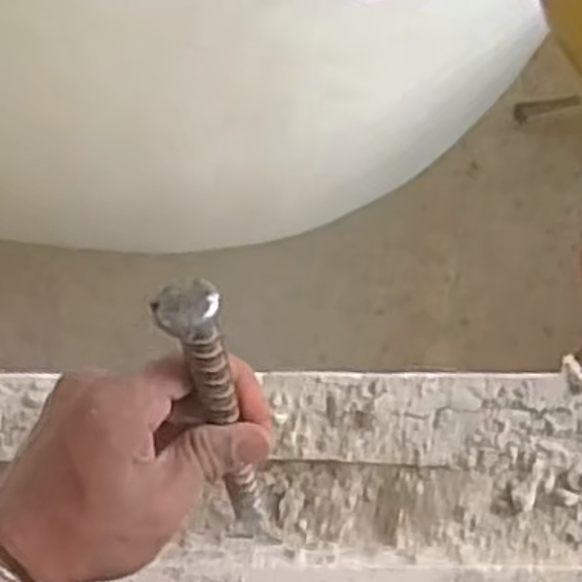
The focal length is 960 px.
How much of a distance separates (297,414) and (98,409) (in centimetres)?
17.2

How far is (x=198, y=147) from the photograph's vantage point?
67.89 inches

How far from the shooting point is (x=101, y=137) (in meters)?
1.76

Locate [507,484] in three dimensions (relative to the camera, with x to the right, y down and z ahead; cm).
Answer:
(12.0, 10.8, 53.1)

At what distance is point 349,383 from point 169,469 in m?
0.16

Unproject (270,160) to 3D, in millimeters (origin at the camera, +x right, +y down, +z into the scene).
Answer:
(-39, -230, 1744)

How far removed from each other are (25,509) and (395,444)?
0.23 metres

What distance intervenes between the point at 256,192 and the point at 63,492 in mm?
1479

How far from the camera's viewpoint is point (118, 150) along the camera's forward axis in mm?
1778

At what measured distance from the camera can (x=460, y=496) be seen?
53.2 cm

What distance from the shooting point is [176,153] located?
1746 millimetres

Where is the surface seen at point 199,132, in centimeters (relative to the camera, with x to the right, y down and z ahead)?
(-16.0, -27.1, 168.6)

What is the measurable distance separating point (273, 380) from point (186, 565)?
0.12m

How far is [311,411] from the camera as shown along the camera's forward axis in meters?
0.53

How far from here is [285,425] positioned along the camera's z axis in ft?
1.73

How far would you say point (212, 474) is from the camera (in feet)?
1.36

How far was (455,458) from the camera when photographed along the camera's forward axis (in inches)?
21.12
